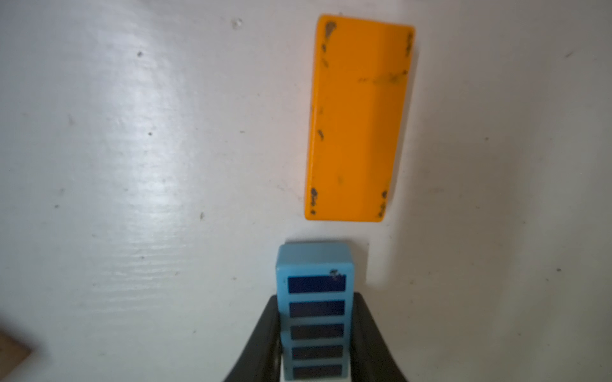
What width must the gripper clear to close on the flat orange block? approximately 30 millimetres
